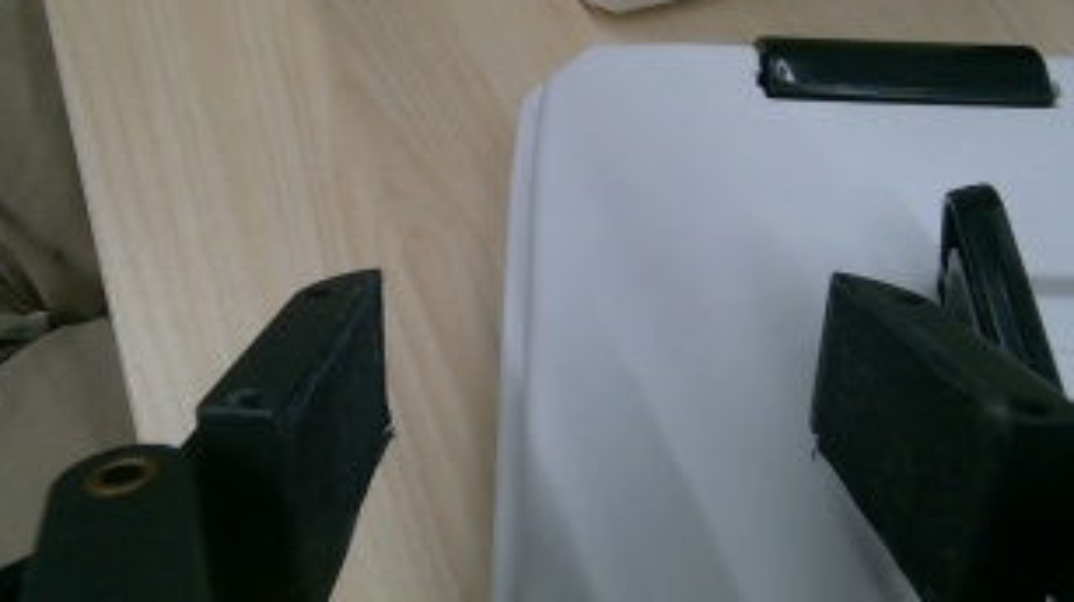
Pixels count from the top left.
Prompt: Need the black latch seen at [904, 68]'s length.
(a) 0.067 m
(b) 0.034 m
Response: a

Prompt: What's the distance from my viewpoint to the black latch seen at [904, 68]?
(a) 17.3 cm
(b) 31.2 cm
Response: a

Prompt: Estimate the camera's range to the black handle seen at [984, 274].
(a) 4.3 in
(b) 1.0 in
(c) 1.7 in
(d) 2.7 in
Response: a

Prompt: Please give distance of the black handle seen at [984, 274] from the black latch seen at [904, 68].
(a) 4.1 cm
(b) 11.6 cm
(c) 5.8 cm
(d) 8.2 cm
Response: d

